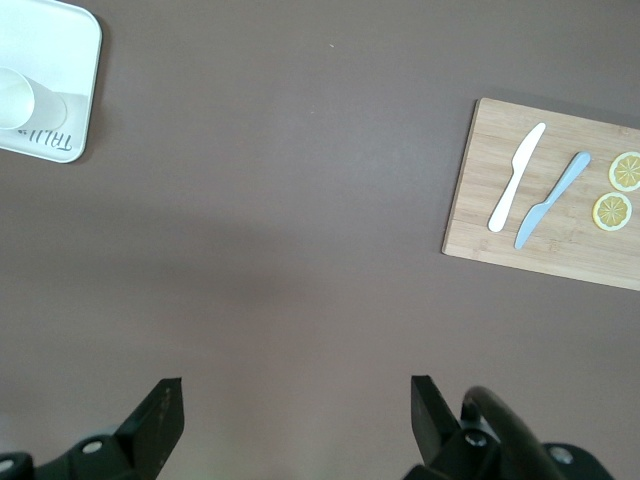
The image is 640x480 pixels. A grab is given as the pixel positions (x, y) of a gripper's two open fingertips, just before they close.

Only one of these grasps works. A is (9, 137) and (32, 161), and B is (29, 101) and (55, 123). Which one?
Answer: B

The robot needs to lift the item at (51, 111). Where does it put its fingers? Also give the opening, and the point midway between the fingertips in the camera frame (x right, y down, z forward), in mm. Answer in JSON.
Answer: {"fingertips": [[29, 134], [54, 83]], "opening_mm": 79, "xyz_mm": [-386, -182, 527]}

